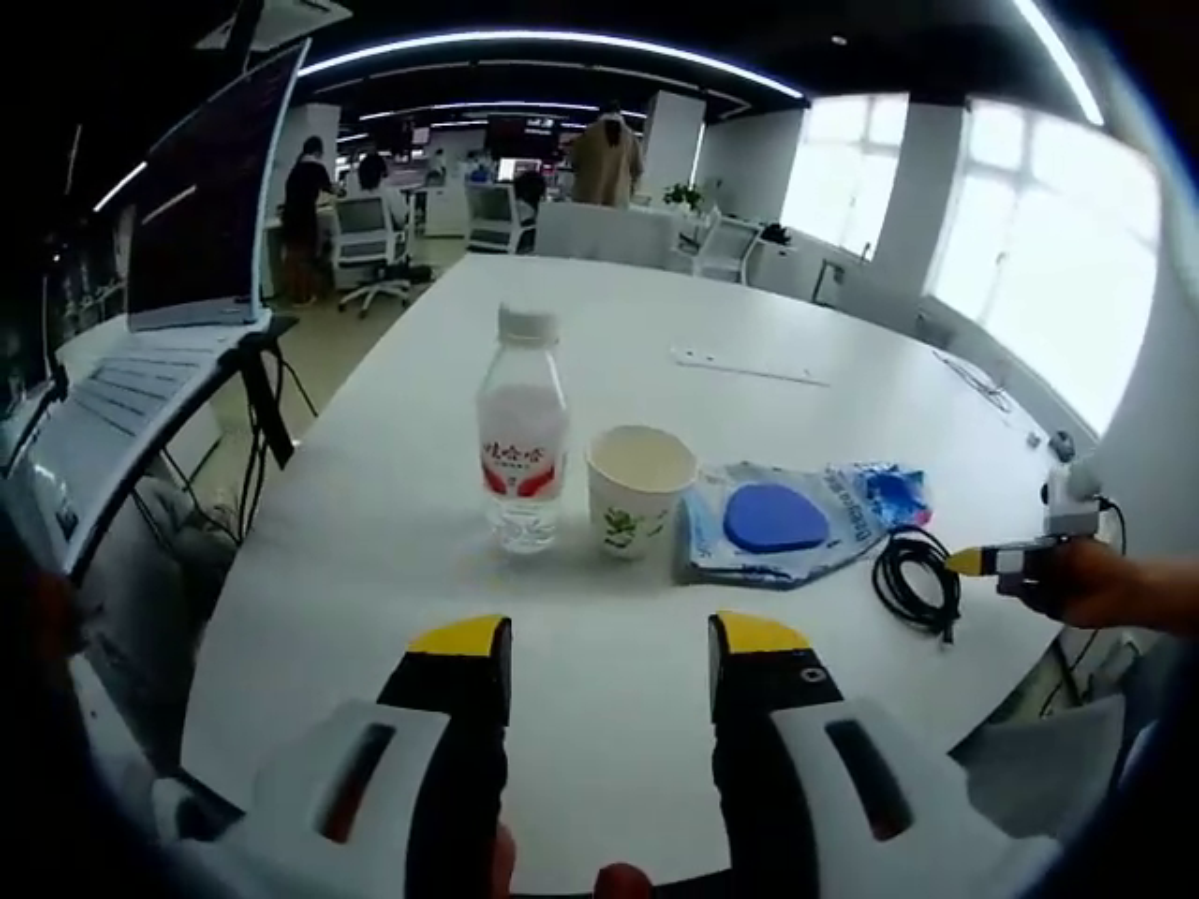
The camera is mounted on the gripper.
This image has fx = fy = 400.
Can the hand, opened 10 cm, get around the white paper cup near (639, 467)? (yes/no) yes
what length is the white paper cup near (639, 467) about 9.4 cm
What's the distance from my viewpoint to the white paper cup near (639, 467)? about 26.2 cm
